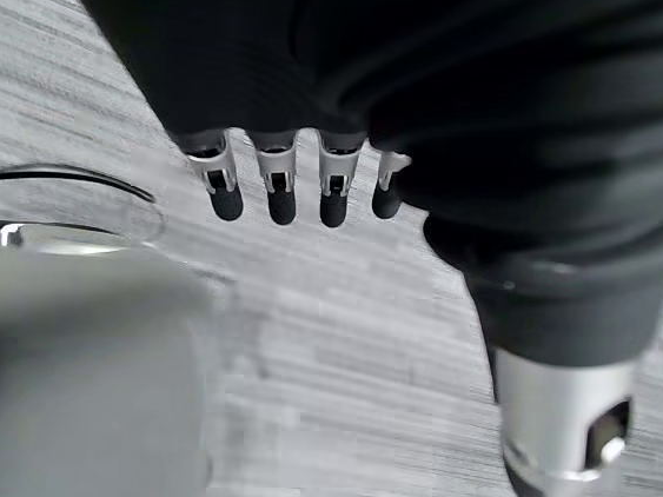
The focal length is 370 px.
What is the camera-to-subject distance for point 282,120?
0.098 m

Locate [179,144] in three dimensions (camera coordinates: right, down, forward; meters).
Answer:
(-0.049, -0.033, 0.119)

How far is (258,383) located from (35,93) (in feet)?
1.907

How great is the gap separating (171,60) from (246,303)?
1.918ft

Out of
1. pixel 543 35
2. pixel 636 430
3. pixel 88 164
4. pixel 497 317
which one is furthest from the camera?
pixel 636 430

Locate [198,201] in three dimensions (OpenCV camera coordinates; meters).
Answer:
(-0.224, -0.077, 0.616)

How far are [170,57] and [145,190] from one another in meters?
0.591

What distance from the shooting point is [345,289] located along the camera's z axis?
27.55 inches

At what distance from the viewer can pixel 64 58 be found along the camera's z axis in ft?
1.934

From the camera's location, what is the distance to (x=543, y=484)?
0.093 meters

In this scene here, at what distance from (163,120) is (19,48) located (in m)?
0.699

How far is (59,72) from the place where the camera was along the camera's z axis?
1.917 feet

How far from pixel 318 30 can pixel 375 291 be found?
681 millimetres

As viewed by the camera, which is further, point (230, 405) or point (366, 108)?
point (230, 405)

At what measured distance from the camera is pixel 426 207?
74 mm

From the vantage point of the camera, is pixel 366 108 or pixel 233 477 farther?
pixel 233 477

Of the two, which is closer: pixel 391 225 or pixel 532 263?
pixel 532 263

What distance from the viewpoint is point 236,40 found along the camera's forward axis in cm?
6.8

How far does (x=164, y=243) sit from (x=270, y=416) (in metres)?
0.347

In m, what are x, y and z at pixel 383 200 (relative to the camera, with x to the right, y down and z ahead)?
(0.024, -0.022, 0.171)

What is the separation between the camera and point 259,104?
0.089m

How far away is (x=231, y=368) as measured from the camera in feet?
2.009

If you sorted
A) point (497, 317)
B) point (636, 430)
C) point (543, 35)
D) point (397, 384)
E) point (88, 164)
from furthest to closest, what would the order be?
point (636, 430), point (397, 384), point (88, 164), point (497, 317), point (543, 35)
